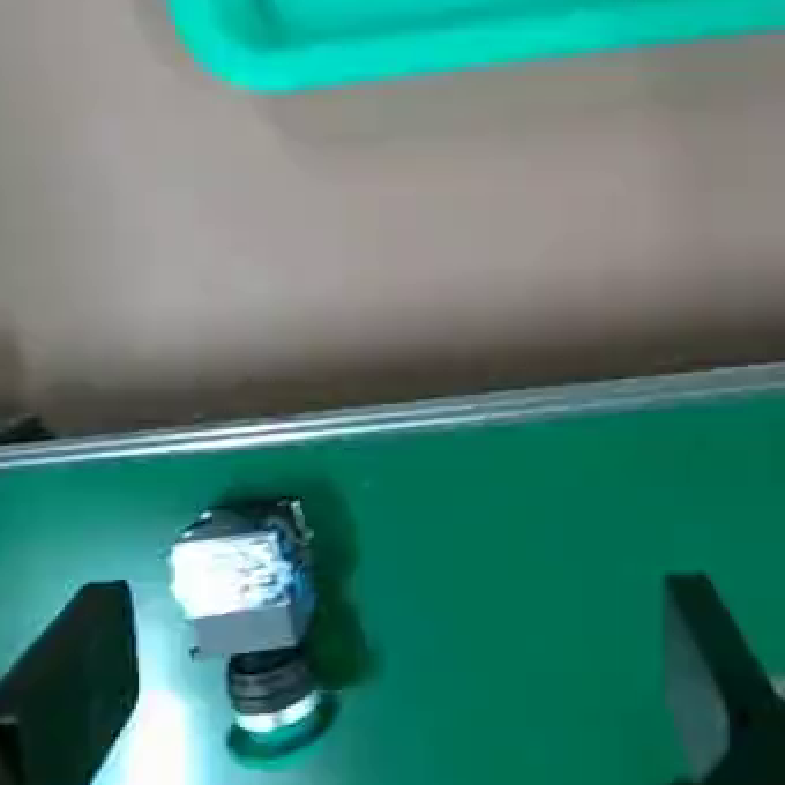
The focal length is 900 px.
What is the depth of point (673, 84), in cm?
33.8
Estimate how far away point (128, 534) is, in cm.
30.5
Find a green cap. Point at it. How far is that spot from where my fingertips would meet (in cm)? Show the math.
Where the fingertips would meet: at (406, 583), depth ≈ 15.6 cm
Green cap: at (282, 737), depth ≈ 29.4 cm
Ahead = object depth − fingertip depth = 29.4 − 15.6 = 13.8 cm
Right of the fingertips ≈ -4.9 cm
Down from the fingertips ≈ 10.0 cm
Total distance = √(ahead² + right² + down²) = √(13.8² + (-4.9)² + 10.0²) = 17.7 cm
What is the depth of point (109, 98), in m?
0.36
